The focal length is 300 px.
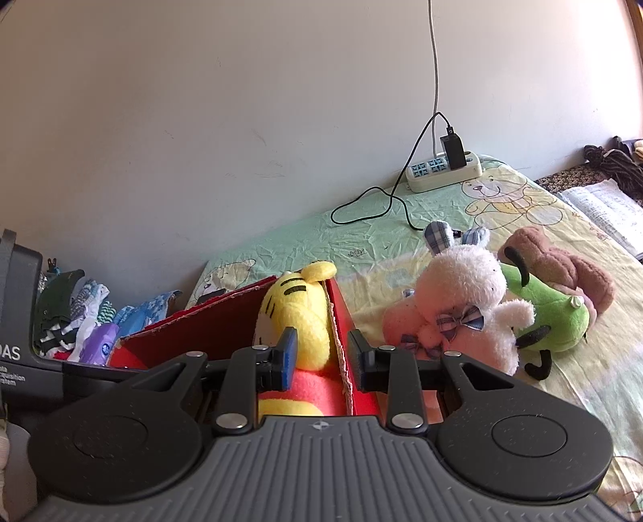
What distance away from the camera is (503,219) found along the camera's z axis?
1.394 ft

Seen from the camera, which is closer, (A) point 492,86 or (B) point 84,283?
(A) point 492,86

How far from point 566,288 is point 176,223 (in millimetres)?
799

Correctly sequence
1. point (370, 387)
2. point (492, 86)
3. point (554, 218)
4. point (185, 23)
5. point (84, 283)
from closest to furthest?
1. point (370, 387)
2. point (554, 218)
3. point (185, 23)
4. point (492, 86)
5. point (84, 283)

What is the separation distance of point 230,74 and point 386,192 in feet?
1.45

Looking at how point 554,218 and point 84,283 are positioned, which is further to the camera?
point 84,283

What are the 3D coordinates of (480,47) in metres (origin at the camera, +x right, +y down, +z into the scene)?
(0.372, -0.504, 0.498)

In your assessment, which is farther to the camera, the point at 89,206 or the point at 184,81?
the point at 89,206

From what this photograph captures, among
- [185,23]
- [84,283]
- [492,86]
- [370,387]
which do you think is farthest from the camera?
[84,283]

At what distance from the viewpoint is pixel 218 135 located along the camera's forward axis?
60.2cm

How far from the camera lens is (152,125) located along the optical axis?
56.9 cm

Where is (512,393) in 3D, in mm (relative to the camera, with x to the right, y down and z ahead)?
(48, 34, 59)

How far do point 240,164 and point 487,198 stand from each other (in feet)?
1.72

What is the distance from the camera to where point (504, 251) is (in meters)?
0.24

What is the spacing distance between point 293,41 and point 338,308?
0.56 meters

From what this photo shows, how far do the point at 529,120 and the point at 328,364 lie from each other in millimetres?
807

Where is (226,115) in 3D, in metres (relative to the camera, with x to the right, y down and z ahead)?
(-0.212, -0.318, 0.580)

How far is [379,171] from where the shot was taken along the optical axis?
667mm

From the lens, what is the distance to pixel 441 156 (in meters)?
0.63

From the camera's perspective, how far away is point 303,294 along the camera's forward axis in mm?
220

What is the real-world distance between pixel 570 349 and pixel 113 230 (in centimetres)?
99.4

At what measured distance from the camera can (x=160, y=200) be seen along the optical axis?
2.206 ft

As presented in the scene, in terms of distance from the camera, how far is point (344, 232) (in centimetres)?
59.3
